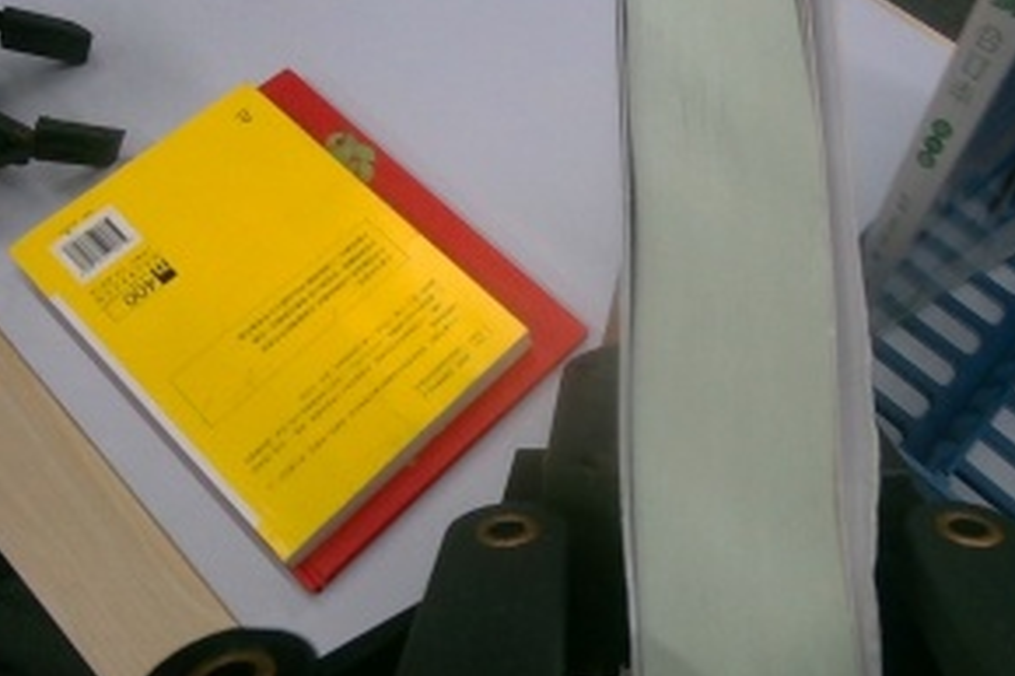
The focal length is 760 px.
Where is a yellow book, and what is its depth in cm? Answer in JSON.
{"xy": [295, 330], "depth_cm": 35.6}
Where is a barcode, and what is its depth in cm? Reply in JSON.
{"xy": [103, 236], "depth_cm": 37.4}
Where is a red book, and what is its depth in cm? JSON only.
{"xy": [558, 330], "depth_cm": 38.0}
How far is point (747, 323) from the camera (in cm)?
7.5
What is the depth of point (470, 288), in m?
0.365
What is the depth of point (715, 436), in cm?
7.2
